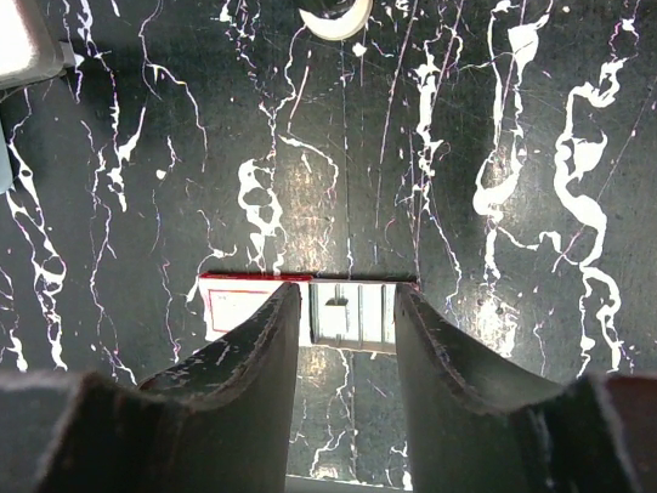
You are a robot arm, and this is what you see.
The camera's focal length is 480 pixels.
Along the camera's viewing axis, the spot at pixel (234, 430) is 66 mm out.
The Euclidean distance from the small red-and-white cardboard staple box at (350, 321) to the spot at pixel (491, 137) measures 124 mm.
Of the two, the small red-and-white cardboard staple box at (350, 321) and the spot at pixel (491, 137), the farther is the small red-and-white cardboard staple box at (350, 321).
The spot at pixel (617, 51) has a depth from the camera of 210 mm.
From the viewpoint of this photo, the spot at pixel (92, 268) is 315 mm away.
The spot at pixel (349, 160) has a depth from the camera of 255 mm.
The distance separating the spot at pixel (92, 268) and the spot at pixel (300, 20) is roughly 204 mm.
